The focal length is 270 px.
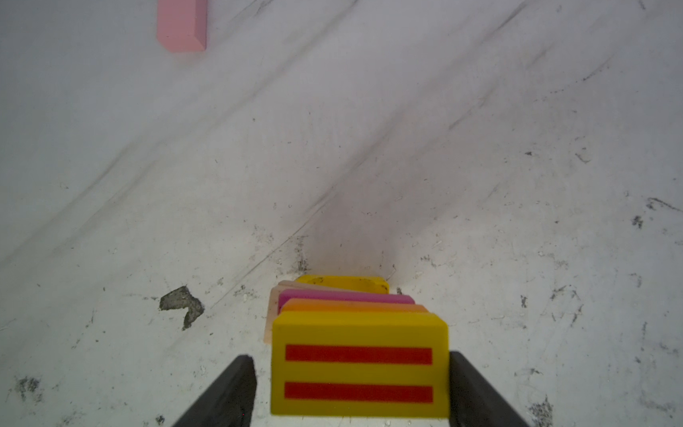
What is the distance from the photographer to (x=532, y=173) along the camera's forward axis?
7.45 inches

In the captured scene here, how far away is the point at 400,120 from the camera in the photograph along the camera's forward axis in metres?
0.198

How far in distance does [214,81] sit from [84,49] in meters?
0.111

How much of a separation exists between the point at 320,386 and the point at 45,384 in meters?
0.238

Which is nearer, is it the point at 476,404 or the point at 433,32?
the point at 476,404

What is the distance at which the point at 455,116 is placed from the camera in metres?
0.196

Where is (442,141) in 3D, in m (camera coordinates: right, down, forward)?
(0.074, -0.049, 0.195)

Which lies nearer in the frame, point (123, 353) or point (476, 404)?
point (476, 404)

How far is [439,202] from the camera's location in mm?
191

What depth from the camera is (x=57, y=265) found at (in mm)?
201

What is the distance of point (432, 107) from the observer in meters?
0.198

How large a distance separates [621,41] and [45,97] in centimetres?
44.1

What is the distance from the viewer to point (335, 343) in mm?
85

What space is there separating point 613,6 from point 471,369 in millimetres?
278

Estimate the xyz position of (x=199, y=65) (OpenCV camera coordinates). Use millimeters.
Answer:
(-110, -107, 211)

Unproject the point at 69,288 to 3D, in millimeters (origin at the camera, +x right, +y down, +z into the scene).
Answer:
(-198, 52, 199)

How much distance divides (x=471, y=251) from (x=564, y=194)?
76 mm

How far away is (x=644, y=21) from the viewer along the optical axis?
0.196m

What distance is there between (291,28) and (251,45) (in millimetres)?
33

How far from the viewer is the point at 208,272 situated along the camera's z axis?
0.195 metres

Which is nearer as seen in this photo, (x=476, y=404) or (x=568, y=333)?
(x=476, y=404)
